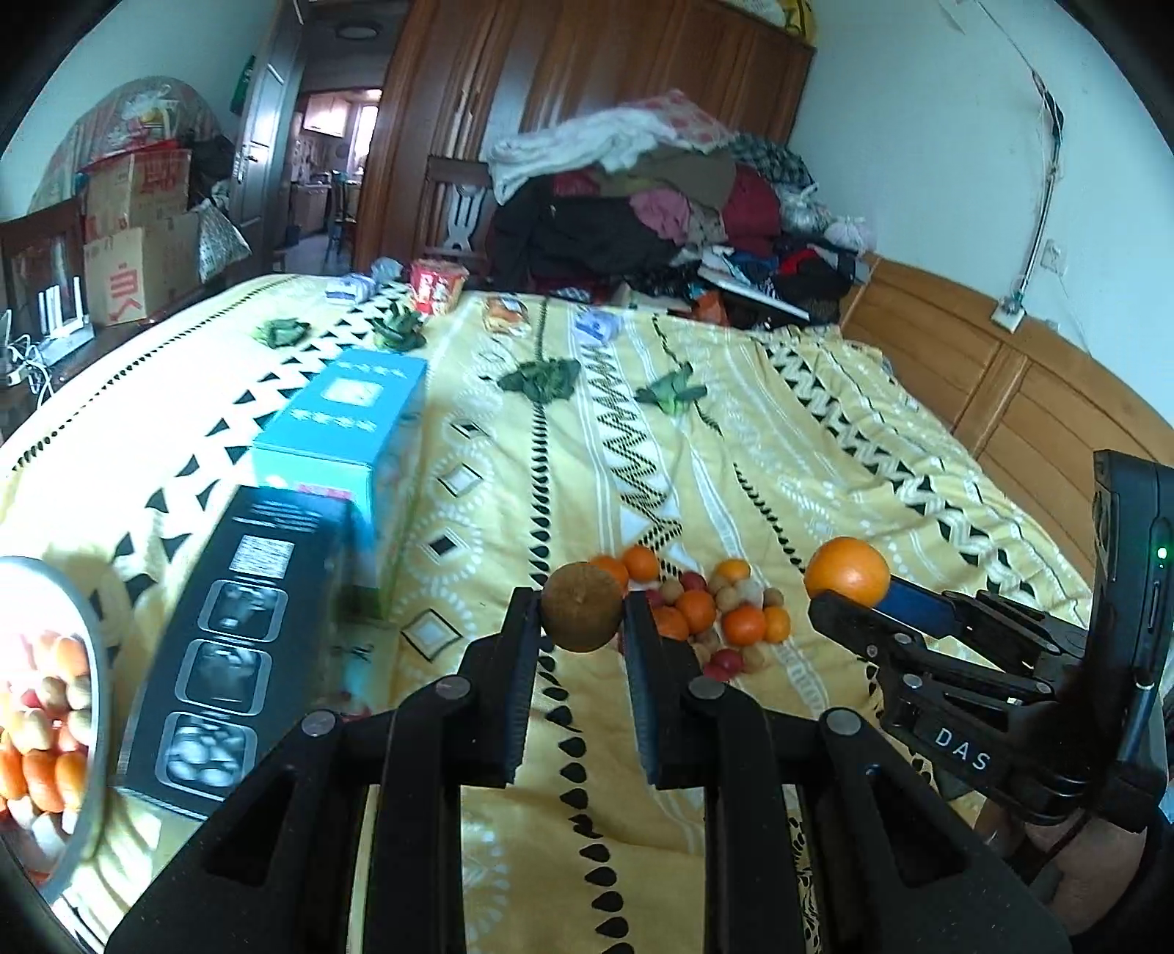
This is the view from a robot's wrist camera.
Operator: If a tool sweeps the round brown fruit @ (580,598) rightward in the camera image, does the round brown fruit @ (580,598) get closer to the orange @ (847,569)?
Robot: Yes
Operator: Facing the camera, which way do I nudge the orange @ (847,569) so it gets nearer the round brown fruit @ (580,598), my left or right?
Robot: Right
